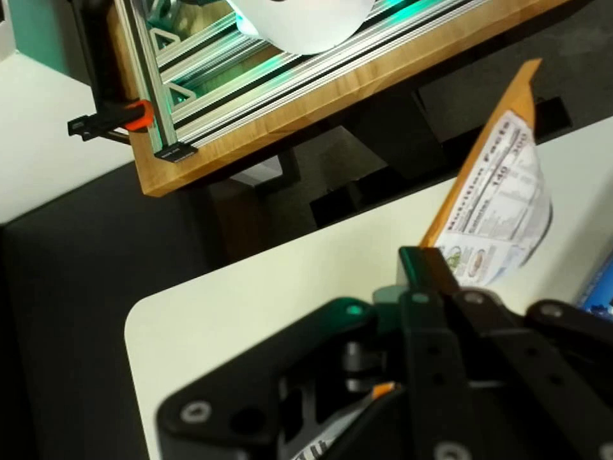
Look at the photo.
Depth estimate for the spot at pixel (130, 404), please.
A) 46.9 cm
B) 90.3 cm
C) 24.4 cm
B)
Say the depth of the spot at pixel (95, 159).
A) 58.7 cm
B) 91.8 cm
B)
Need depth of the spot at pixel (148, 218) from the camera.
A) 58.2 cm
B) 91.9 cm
B)
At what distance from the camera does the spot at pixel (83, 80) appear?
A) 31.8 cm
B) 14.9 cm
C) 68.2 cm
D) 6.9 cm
C)
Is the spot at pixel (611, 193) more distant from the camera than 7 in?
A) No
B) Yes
B)
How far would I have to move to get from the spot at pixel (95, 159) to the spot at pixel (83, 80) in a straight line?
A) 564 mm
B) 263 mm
B)
